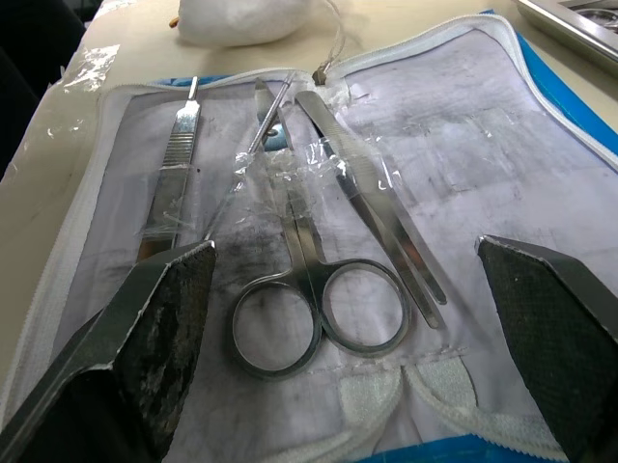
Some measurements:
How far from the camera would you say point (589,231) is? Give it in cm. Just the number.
9.9

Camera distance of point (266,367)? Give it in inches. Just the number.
3.4

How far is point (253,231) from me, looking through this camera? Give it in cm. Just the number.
11.0

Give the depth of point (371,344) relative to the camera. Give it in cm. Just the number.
8.8

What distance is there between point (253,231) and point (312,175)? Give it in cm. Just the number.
2.8

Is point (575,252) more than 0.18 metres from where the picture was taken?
no

